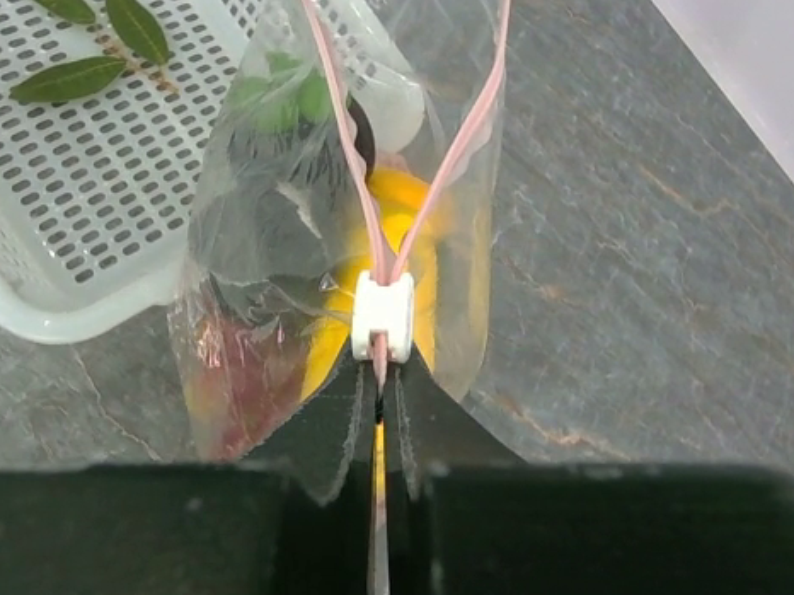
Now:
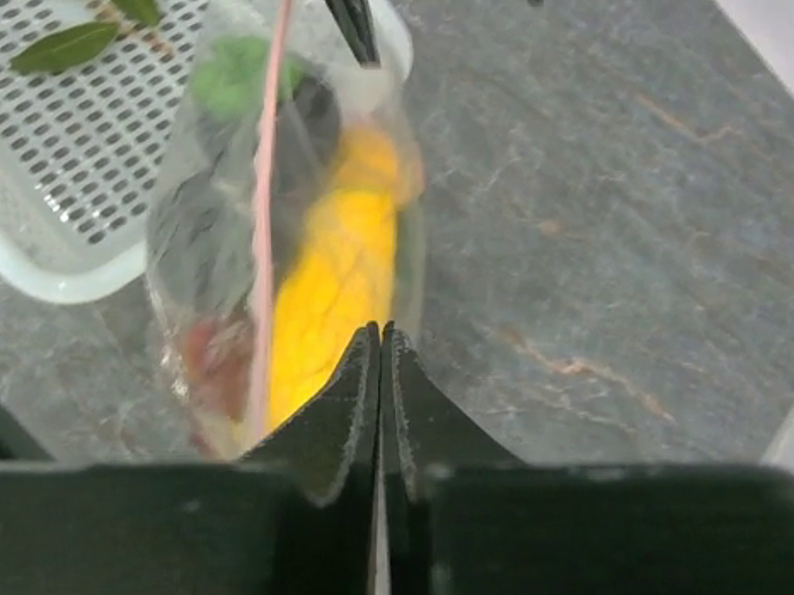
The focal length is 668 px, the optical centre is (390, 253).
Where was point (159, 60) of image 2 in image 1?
[164, 99]
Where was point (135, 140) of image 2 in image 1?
[133, 178]
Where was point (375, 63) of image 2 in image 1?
moved
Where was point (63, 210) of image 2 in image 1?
[52, 245]
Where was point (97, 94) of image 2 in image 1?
[98, 129]
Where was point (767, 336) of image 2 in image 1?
[764, 415]
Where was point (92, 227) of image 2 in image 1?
[81, 265]
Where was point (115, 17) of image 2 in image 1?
[122, 53]
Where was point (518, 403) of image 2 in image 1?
hidden
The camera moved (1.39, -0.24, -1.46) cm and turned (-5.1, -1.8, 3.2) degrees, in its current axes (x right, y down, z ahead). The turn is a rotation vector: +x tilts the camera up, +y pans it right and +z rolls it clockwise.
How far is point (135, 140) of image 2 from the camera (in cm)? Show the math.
Match in image 1: (133, 178)
Lens distortion: small
Corrected for the turn = (133, 178) rotated by (5.1, 1.8, -3.2) degrees = (148, 132)
Disparity in x = 148 - 135 = 13 px
Pixels from centre = 148 - 390 = -242 px
Depth = (focal length · move right - pixels from centre · move ahead) / disparity = (668 · 1.39 - (-242) · (-1.46)) / 13 = (928.52 - 353.32) / 13 = 575.2 / 13 = 44.2 cm
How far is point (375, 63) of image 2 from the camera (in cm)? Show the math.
Match in image 1: it moved, so can't triangulate
Estimated depth ≈ 20.0 cm
